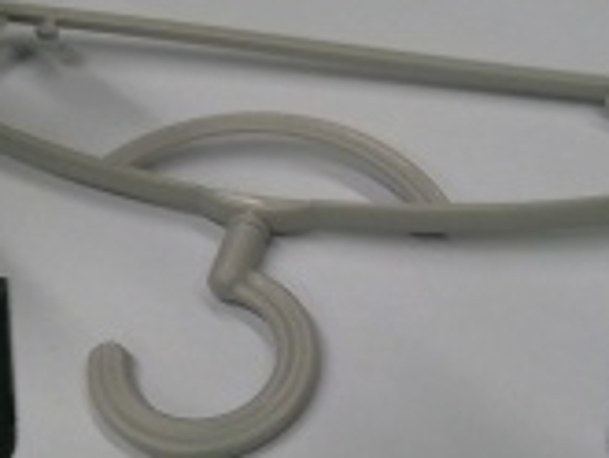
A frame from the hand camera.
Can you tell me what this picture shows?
A close-up of a grey-green plastic clothes hanger lying upside down on a plain pale surface, with a dark object just visible at the left edge.
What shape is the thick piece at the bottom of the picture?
It is curved like a letter C or a hook, with an open end on the left.
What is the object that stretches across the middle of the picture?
A plastic clothes hanger
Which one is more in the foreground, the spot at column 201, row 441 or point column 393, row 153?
spot at column 201, row 441
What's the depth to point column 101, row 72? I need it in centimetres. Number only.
34.2
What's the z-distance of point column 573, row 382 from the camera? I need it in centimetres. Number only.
22.5
